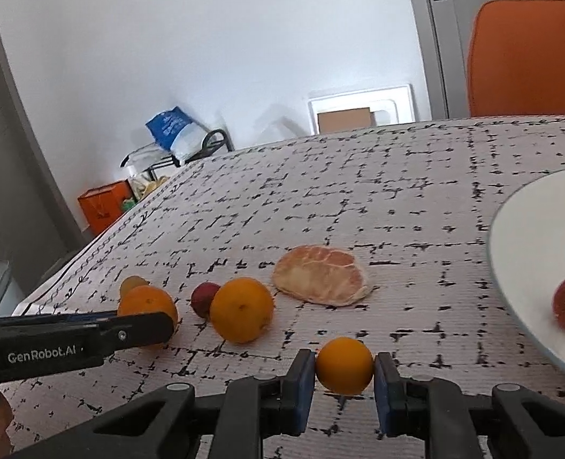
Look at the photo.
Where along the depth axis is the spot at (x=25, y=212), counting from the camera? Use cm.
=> 235.9
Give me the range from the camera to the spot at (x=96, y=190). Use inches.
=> 96.7
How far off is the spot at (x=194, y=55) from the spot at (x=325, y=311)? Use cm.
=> 192.2
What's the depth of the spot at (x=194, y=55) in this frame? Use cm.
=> 185.0
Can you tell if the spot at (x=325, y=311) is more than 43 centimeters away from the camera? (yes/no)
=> No.
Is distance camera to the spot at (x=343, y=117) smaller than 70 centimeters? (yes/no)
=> No.
